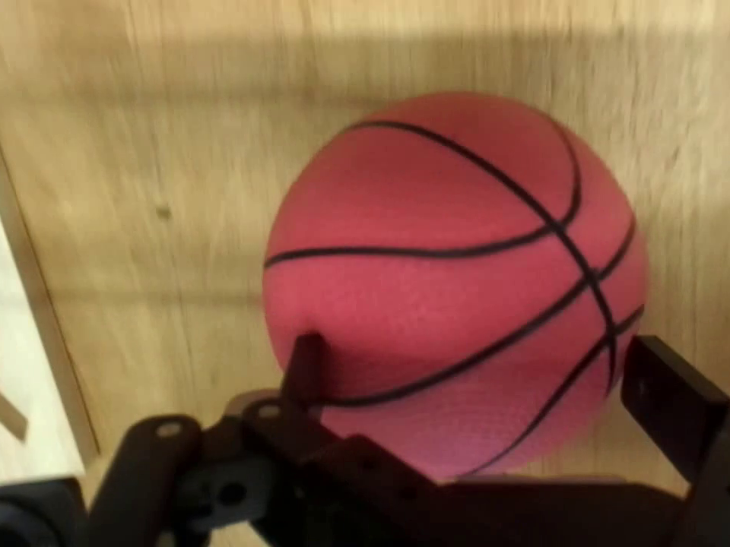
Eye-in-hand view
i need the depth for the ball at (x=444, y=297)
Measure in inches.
5.5 in
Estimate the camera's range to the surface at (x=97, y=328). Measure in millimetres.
264 mm
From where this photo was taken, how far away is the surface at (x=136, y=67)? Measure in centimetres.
23.1 cm
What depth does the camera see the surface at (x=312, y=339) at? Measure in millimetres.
150 mm
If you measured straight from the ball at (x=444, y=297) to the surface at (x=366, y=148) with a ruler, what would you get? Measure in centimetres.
4.7 cm
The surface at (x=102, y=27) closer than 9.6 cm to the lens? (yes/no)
no
